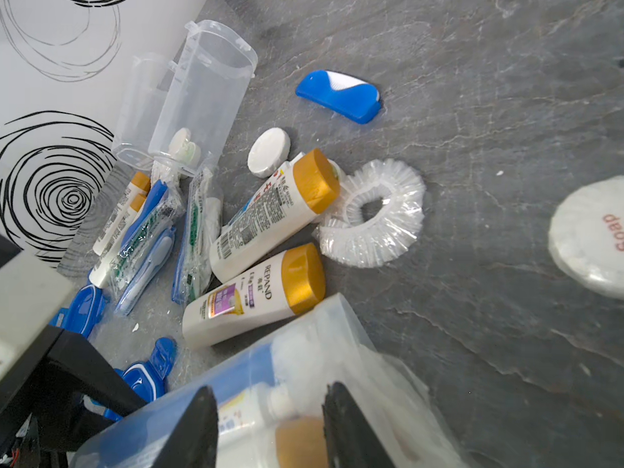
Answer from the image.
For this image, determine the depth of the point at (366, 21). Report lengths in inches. 11.7
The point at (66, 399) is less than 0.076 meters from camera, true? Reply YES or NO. NO
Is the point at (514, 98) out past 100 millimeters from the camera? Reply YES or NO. YES
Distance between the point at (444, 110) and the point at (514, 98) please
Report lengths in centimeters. 3.6
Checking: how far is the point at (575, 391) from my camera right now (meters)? 0.143
